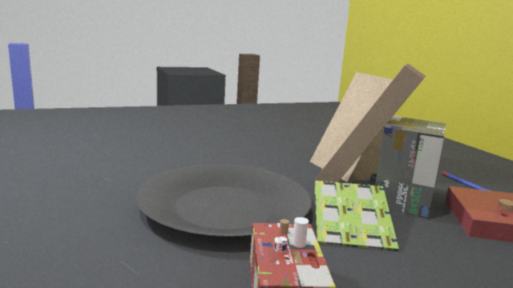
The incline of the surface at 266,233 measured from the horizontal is 0 degrees.
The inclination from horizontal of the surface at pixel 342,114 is 63 degrees.
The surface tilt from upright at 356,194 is 73 degrees.
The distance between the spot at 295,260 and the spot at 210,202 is 24 cm.
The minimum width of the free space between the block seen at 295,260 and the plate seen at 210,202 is 2 cm.
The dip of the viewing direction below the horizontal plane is 16 degrees.
